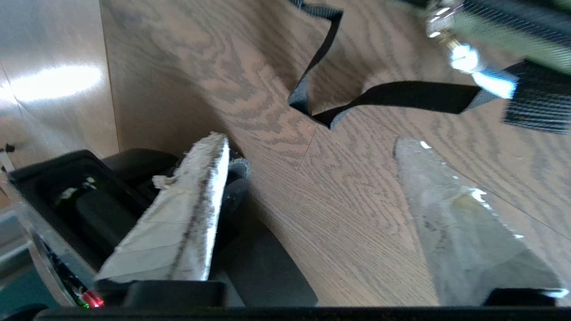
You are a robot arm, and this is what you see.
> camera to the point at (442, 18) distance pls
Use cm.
Roughly 11.5 cm
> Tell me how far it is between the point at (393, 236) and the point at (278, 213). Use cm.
Roughly 19.1 cm
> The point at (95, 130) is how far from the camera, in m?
Roughly 0.759 m
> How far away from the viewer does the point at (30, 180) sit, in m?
Roughly 0.305 m
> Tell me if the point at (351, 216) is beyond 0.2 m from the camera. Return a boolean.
True
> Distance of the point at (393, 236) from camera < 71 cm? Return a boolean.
True
